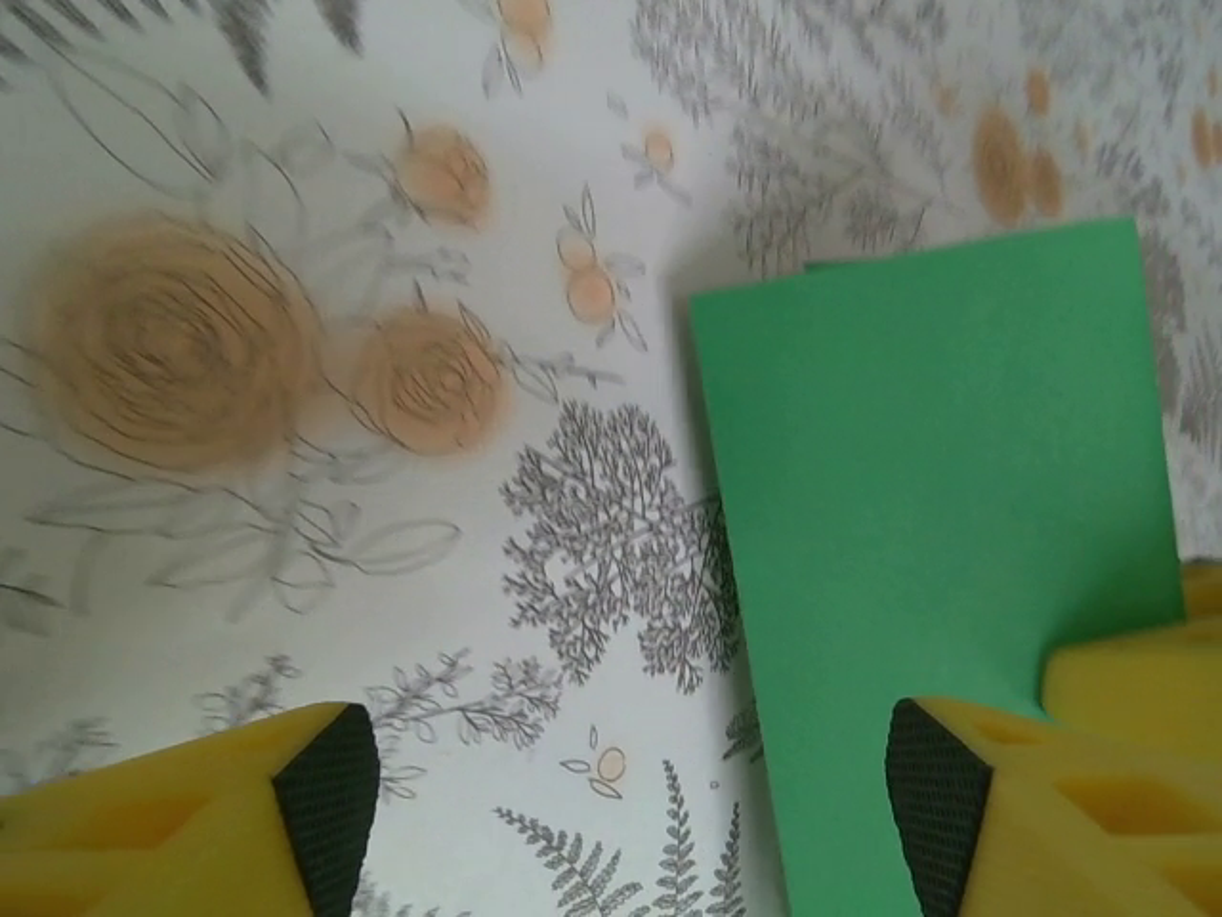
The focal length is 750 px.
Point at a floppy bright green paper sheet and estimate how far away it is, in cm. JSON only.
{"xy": [936, 421], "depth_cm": 16.3}
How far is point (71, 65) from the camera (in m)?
0.107
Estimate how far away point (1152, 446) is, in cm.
16.5
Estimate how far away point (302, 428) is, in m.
0.125
